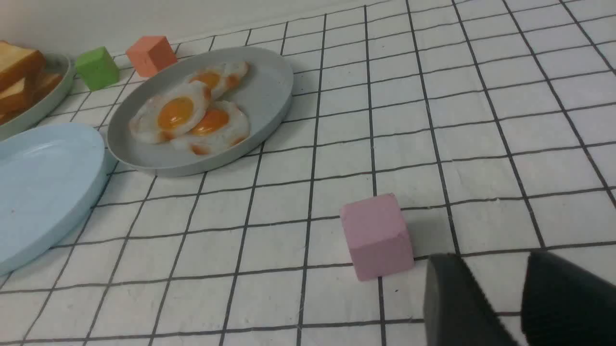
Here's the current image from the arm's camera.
### Could you tell me how far apart the spot at <595, 275> and the spot at <312, 282> really are in cm? A rough figure will do.
16 cm

### Could you tell me how far apart the spot at <256, 120> and the spot at <580, 327> really are in cm? A rough figure will do.
35 cm

### Could you tell me how far apart the spot at <579, 320> and the spot at <564, 41> really are in cm? A rough figure will do.
38 cm

